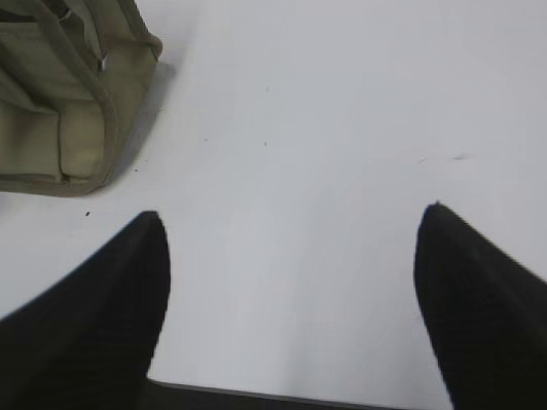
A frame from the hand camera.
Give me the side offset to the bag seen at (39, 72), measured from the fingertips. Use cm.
left by 15.4
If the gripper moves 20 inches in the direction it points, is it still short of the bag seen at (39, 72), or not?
no
